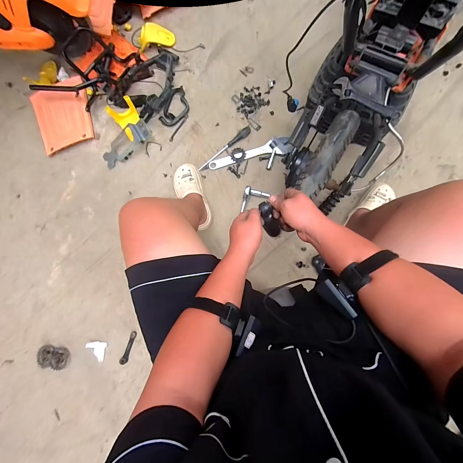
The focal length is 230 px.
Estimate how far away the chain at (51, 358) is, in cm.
94.7
